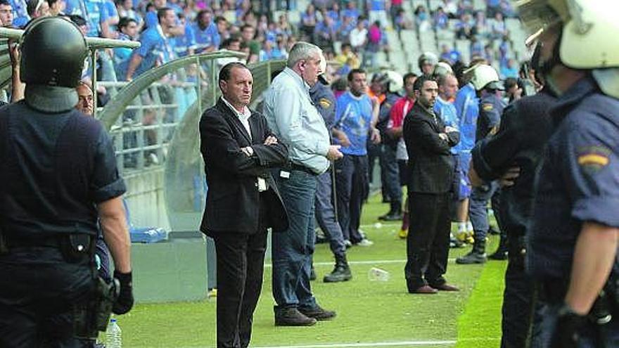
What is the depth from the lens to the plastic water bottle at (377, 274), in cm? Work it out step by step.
Edges: (368, 273), (389, 275)
Real size across the line of sight ~ 21.3 cm
Size in the image = sqrt((389 - 368)**2 + (275 - 273)**2) = 21 px
Focal length ~ 1400 px
Distance = focal length * real size / size in the image = 1400 * 21.3 / 21 = 1420.0 cm
